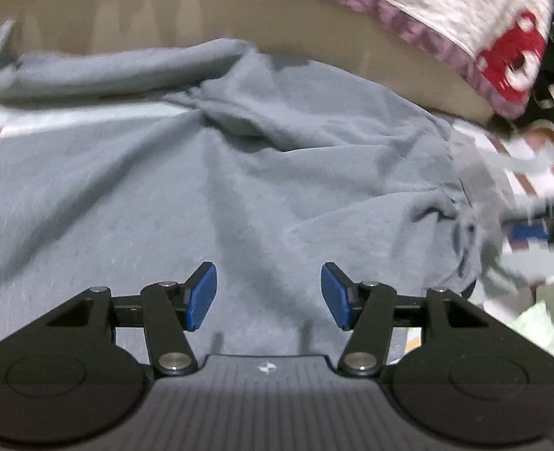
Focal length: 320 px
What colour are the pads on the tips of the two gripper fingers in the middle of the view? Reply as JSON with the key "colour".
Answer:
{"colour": "blue"}
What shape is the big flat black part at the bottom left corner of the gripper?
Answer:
Round, like a disc
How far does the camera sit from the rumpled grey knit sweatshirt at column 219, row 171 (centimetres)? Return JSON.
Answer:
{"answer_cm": 32.8}
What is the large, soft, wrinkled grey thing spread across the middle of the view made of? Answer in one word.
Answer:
Fabric
